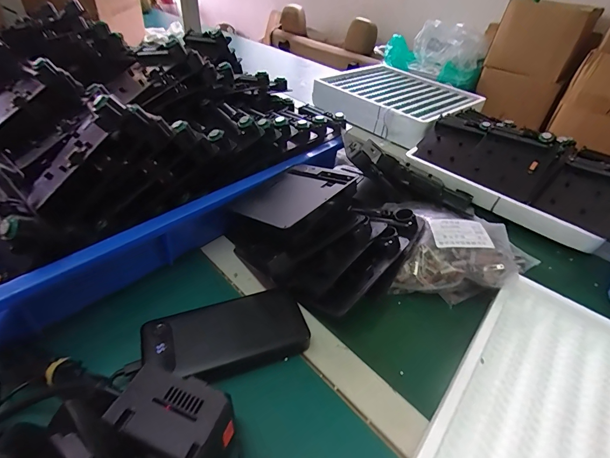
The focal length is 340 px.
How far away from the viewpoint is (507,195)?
1.820ft

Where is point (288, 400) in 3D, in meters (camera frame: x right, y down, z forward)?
(-0.015, 0.157, 0.314)

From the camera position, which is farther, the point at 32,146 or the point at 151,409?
the point at 32,146

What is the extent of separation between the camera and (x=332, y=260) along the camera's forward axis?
37.8cm

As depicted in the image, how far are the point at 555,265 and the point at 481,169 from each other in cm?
19.0

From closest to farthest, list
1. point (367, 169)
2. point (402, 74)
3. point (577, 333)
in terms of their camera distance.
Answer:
1. point (577, 333)
2. point (367, 169)
3. point (402, 74)

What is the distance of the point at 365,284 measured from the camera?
0.374m

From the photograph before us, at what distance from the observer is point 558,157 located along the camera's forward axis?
57.3 cm

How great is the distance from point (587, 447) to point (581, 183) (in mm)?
413

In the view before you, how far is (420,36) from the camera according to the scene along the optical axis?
2.051 meters

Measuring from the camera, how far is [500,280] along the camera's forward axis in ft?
1.298

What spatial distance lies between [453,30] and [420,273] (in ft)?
7.032

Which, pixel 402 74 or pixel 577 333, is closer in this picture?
pixel 577 333

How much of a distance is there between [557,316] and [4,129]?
0.713 m

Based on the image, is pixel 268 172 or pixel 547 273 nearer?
pixel 268 172

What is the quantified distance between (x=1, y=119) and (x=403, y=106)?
0.727 m

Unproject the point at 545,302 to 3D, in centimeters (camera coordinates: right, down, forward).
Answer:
(28.3, 8.6, 40.3)

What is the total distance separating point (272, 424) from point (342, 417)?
2.46 inches

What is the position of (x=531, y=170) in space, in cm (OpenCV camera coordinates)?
(36.3, -9.4, 54.8)

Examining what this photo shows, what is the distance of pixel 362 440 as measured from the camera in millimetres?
293

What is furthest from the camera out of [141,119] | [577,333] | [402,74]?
[402,74]

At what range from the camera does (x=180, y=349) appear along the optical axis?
12.49 inches

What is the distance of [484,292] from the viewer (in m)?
0.419
